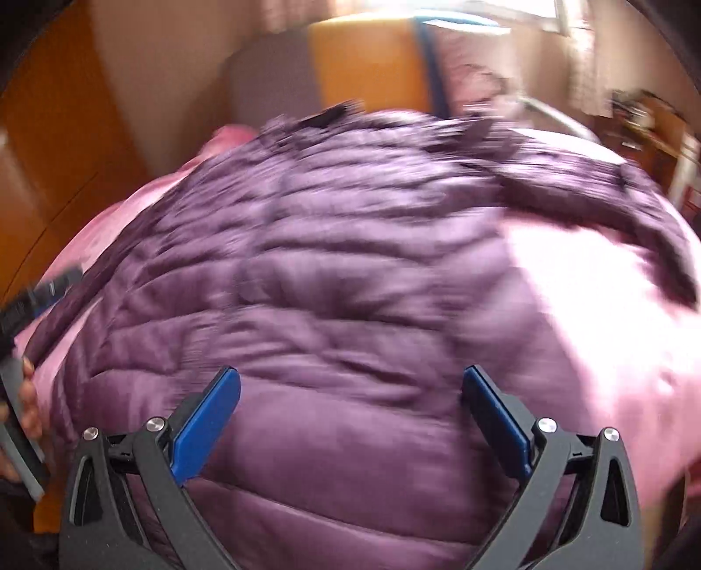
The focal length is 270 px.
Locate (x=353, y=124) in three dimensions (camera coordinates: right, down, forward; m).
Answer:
(0.005, -0.234, 0.318)

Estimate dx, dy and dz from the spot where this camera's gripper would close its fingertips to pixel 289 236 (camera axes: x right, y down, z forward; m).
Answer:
(-0.044, -0.077, 0.057)

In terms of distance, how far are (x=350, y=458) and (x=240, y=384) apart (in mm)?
56

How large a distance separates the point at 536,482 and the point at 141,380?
19.4 centimetres

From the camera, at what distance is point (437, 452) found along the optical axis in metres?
0.087

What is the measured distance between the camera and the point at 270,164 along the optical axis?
310 millimetres

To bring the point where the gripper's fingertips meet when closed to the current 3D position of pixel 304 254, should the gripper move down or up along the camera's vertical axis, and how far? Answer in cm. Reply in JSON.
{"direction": "up", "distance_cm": 6.2}

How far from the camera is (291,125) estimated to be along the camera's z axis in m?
0.363

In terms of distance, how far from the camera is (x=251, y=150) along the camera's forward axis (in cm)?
34.3

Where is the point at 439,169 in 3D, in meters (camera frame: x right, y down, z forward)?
(0.084, -0.115, 0.221)

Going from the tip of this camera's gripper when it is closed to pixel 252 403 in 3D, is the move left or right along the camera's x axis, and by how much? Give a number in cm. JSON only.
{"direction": "left", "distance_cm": 4.4}

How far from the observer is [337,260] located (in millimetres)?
157

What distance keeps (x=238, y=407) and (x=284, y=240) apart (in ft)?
0.392

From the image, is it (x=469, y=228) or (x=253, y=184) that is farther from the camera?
(x=253, y=184)

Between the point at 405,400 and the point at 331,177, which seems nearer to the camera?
the point at 405,400

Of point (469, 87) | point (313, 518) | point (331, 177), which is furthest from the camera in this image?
point (469, 87)

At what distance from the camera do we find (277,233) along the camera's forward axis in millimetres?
194

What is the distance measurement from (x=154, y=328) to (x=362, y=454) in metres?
0.158

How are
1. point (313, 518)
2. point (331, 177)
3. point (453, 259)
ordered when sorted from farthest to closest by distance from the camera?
point (331, 177) → point (453, 259) → point (313, 518)

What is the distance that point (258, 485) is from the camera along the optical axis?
0.272 feet

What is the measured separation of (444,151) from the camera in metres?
0.246

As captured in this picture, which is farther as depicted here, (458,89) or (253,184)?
(458,89)

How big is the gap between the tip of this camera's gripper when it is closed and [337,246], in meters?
0.079

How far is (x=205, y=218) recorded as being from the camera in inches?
9.54

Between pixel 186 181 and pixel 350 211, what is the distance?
29.9 centimetres

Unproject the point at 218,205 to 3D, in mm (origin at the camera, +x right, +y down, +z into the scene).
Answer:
(-141, -96, 255)

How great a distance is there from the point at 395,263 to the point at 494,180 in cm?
14.4
